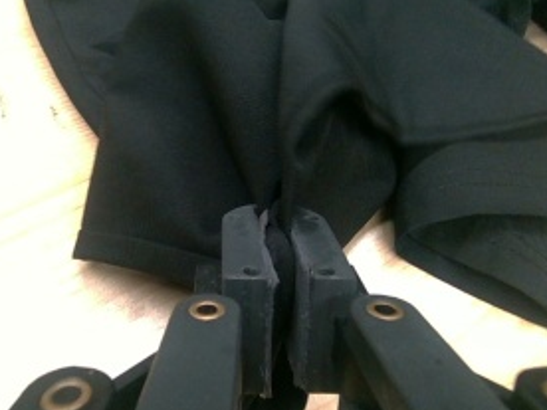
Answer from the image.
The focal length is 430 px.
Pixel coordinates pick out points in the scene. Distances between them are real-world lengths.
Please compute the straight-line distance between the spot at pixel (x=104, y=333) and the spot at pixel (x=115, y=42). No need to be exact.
That's roughly 14 centimetres.

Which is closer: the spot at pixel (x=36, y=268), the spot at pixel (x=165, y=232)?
It looks like the spot at pixel (x=165, y=232) is nearer.

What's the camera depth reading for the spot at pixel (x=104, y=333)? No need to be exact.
Its depth is about 14 centimetres.

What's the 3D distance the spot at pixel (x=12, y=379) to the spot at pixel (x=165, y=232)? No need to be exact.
My estimate is 7 centimetres.

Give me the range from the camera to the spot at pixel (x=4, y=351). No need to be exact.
Its depth is about 14 centimetres.

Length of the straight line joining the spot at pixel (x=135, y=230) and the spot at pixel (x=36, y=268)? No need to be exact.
I'd say 5 centimetres.

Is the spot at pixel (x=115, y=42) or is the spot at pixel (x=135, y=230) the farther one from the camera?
The spot at pixel (x=115, y=42), it's more distant.

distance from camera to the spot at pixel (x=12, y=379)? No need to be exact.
Around 13 centimetres.

